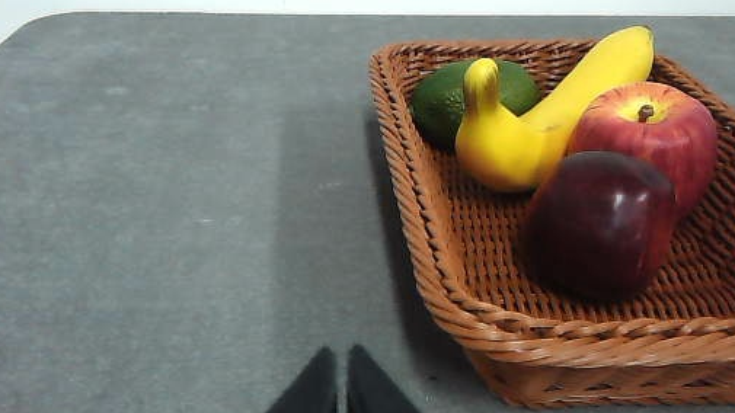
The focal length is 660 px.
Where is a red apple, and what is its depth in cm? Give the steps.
Pixel: (645, 135)
Opposite edges: (594, 102), (712, 176)
Size in the image = sqrt((712 - 594)^2 + (176 - 102)^2) = 139 px
Real size: about 6.6 cm
Distance = focal length * real size / size in the image = 660 * 6.6 / 139 = 31.3 cm
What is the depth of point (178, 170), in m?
0.417
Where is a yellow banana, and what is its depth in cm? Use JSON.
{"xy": [550, 119], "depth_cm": 37.0}
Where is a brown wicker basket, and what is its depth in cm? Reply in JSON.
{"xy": [550, 329], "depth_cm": 21.4}
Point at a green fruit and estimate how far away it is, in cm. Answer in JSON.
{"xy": [449, 98], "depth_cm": 39.9}
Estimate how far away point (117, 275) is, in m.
0.328
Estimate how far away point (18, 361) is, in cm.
28.0
